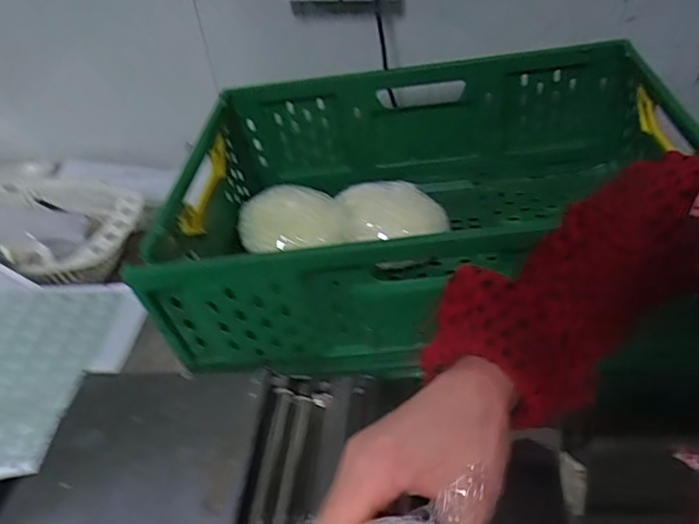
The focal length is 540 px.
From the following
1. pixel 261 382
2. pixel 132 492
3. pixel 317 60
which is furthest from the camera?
pixel 317 60

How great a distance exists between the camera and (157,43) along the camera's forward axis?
91.8 cm

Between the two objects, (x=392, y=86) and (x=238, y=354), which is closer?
(x=238, y=354)

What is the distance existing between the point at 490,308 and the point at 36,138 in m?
1.069

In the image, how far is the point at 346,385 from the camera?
47.9 cm

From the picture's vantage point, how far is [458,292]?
1.077ft

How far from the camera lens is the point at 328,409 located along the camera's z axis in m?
0.485

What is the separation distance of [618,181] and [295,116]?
22.25 inches

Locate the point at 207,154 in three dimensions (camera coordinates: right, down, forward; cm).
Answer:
(-18.3, -14.0, 71.7)

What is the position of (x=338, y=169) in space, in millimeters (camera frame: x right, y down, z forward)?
(-16, -150, 879)

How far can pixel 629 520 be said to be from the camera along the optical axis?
3.065 ft

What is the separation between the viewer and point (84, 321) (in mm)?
628

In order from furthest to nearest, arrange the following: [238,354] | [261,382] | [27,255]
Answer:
[27,255], [238,354], [261,382]

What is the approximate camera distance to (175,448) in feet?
1.452

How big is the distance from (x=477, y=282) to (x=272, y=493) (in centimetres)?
23.4

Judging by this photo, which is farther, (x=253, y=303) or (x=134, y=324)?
(x=134, y=324)

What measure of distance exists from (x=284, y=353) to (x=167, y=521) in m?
0.232

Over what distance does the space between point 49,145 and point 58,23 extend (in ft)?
0.851

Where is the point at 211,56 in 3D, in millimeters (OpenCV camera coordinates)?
(-221, -334, 895)

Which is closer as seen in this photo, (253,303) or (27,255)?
(253,303)

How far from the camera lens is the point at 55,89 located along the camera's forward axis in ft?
3.346

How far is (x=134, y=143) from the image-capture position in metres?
1.092

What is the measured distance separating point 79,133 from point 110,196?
0.304 meters
